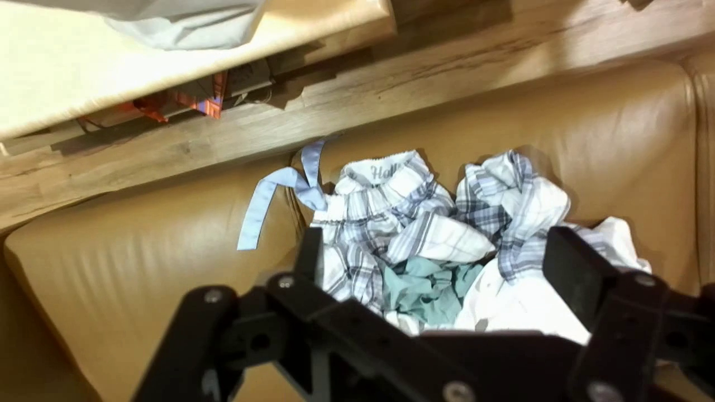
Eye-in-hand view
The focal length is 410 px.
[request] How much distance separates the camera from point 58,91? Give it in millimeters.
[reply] Around 674 mm
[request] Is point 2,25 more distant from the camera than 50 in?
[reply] No
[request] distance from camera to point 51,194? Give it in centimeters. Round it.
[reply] Around 129 cm
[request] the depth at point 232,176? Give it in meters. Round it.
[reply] Around 0.73 m
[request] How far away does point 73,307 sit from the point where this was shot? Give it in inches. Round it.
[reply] Around 30 in
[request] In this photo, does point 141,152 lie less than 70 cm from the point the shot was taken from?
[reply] No
